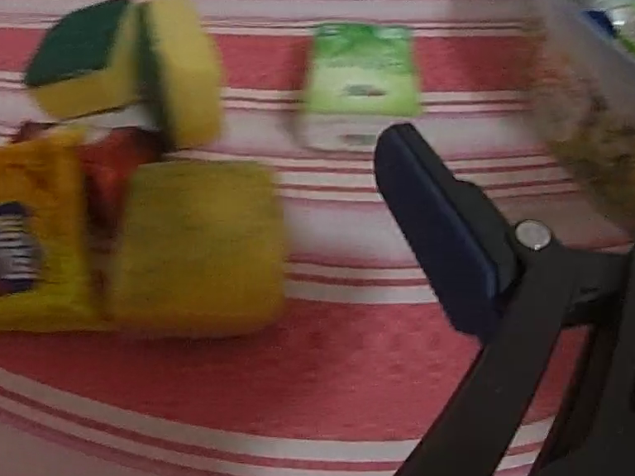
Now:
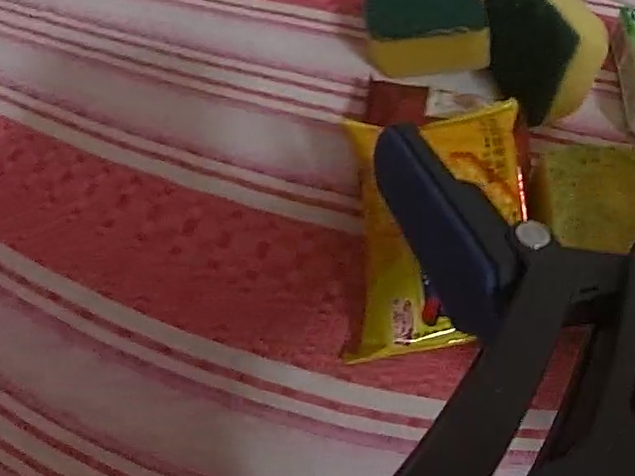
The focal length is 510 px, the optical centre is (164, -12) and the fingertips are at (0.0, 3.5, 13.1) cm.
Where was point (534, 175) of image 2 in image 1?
[108, 190]
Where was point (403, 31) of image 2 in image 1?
[42, 79]
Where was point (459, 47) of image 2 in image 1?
[91, 87]
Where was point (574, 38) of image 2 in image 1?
[164, 65]
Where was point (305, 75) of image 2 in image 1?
out of view
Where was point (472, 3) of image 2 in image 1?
[100, 49]
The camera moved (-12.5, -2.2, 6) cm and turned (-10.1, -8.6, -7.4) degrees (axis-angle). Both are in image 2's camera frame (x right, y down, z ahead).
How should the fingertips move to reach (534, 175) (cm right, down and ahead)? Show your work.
Same point in image 1: (108, 190)
Lens distortion: too large to triangulate
Estimated depth ≈ 13.7 cm
Right of the camera ≈ 13.2 cm
Down from the camera ≈ 6.7 cm
Offset = (right, down, depth) - fingertips = (13.2, 6.7, 13.7) - (0.0, 3.5, 13.1) = (13.2, 3.2, 0.6) cm
Would the fingertips close on that exact spot? no
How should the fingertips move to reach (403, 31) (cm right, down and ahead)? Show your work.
Same point in image 1: (42, 79)
Lens distortion: too large to triangulate
Estimated depth ≈ 19.6 cm
Right of the camera ≈ 10.0 cm
Down from the camera ≈ 1.8 cm
Offset = (right, down, depth) - fingertips = (10.0, 1.8, 19.6) - (0.0, 3.5, 13.1) = (10.0, -1.7, 6.5) cm
Would the fingertips close on that exact spot? no
